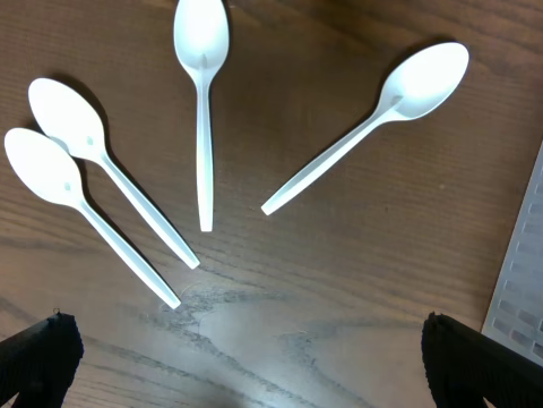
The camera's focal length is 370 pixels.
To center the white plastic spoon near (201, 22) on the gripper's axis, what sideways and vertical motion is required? 0.030 meters left; 0.074 meters up
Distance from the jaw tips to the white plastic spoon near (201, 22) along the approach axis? 0.203 meters
